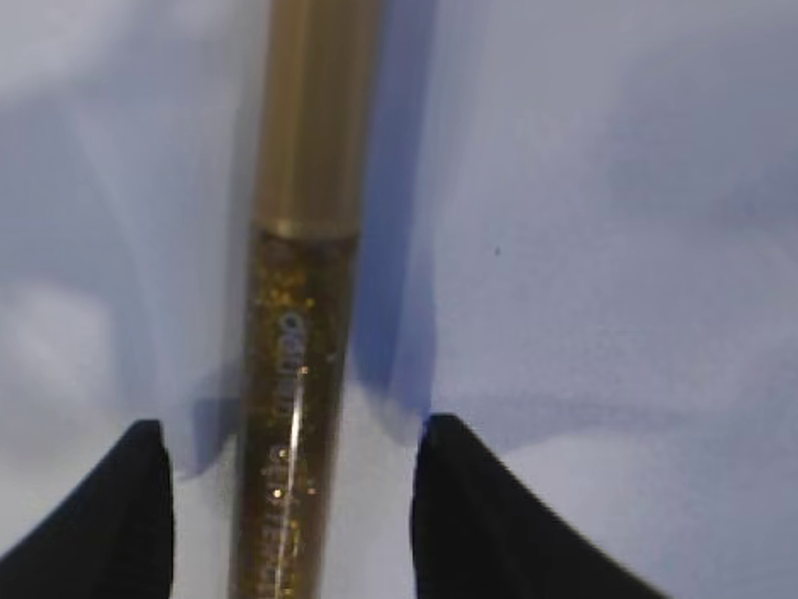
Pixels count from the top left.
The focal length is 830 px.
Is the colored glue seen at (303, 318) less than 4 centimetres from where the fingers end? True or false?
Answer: True
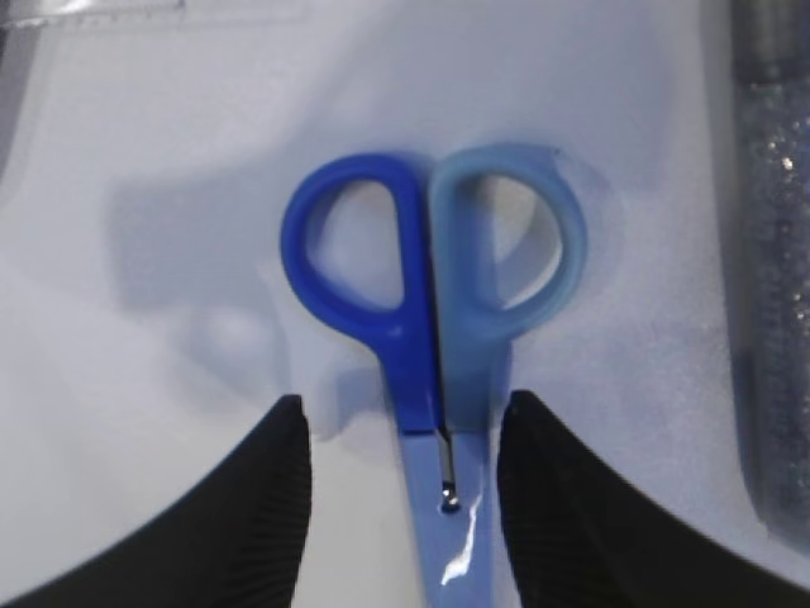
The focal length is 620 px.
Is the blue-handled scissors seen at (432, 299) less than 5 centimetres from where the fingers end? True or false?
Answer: True
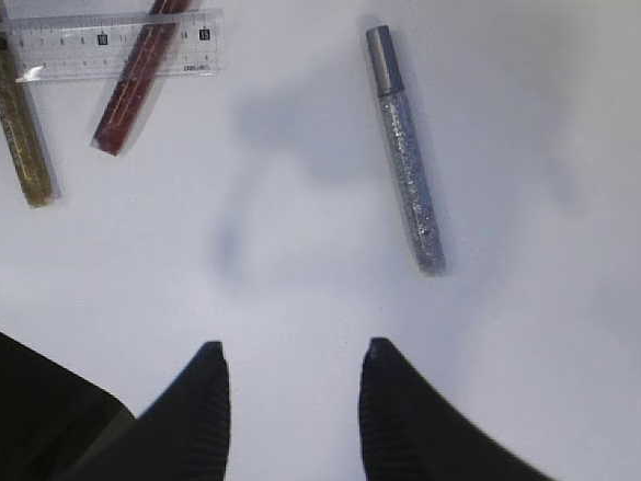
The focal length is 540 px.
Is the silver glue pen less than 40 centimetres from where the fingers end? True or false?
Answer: True
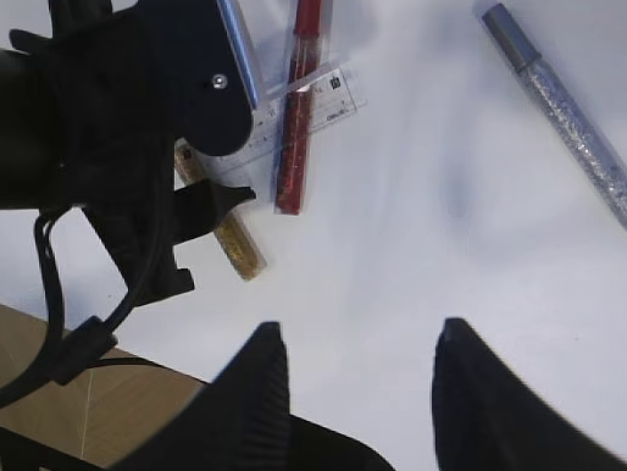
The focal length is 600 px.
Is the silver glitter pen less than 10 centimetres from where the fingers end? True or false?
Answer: False
